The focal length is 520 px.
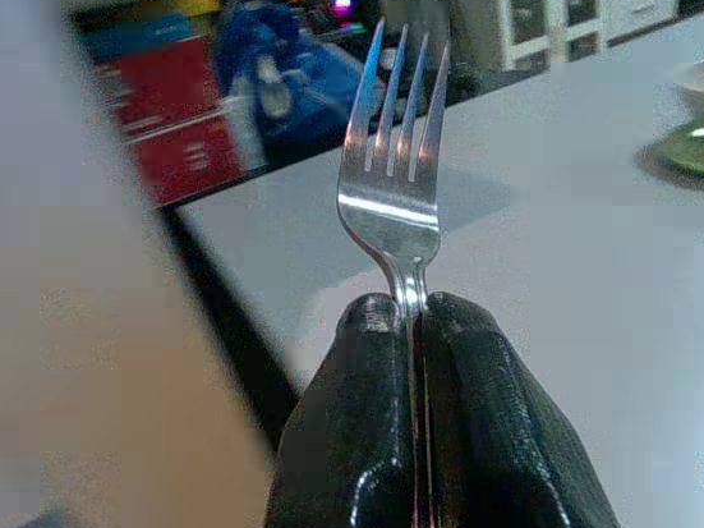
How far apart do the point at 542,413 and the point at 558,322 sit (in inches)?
11.28

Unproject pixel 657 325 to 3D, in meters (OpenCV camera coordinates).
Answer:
(0.186, 0.038, 0.306)

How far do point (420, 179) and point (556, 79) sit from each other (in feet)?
2.764

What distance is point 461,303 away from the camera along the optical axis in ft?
0.287

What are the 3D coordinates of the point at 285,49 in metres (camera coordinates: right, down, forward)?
(-0.108, -0.350, 0.849)

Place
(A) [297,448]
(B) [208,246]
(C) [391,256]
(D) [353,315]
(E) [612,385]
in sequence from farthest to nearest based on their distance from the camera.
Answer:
(B) [208,246], (E) [612,385], (C) [391,256], (D) [353,315], (A) [297,448]

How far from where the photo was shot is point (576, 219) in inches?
17.24

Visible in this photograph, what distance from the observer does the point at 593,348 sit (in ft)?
0.986

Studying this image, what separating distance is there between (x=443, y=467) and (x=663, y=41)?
3.582 ft

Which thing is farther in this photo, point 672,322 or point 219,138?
point 219,138

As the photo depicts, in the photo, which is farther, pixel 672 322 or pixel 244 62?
pixel 244 62

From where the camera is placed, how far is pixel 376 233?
4.77 inches

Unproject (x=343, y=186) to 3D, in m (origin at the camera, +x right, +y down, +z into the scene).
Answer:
(-0.002, -0.019, 0.130)

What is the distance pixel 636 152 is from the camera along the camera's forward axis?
1.728ft

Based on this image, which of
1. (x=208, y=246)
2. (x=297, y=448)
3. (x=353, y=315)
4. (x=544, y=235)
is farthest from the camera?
(x=208, y=246)

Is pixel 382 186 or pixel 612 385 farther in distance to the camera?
pixel 612 385

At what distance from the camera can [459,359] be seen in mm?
70

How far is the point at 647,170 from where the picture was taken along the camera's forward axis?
0.489m

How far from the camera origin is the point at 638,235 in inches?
15.59

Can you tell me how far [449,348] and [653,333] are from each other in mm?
284

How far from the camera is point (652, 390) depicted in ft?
0.869

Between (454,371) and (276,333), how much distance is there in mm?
315

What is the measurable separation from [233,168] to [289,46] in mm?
241
